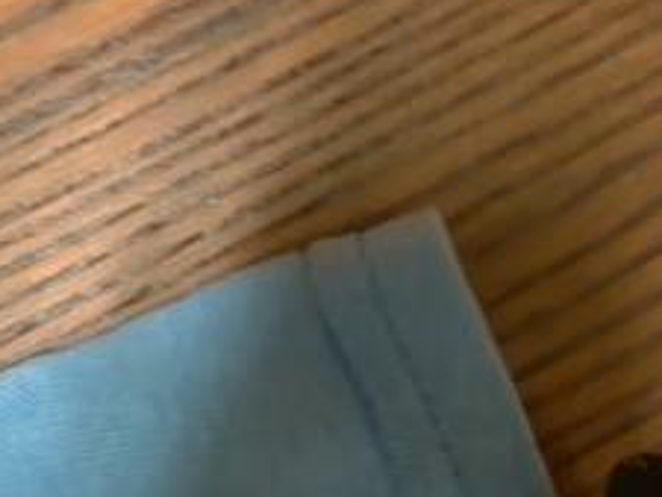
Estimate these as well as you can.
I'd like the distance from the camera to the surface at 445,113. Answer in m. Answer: 0.112 m
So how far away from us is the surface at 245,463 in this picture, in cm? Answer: 10.8 cm
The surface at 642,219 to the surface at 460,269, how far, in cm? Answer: 2.1 cm
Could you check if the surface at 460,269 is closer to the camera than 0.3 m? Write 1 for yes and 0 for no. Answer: 1
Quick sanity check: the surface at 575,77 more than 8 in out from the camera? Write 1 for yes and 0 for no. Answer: 0
